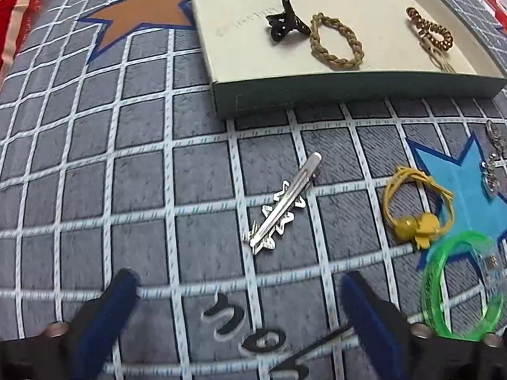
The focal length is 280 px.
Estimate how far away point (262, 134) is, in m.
0.165
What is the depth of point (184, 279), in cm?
13.7
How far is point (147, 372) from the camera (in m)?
0.119
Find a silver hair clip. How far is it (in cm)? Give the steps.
Location: (258, 238)
Edges: (252, 249), (321, 156)
Size in pixels = √((321 - 252)² + (249 - 156)²) = 116 px
Actual size ≈ 6.3 cm
Depth = focal length × actual size / size in pixels = 280 × 6.3 / 116 = 15.2 cm
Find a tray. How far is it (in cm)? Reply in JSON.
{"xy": [293, 80], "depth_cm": 14.1}
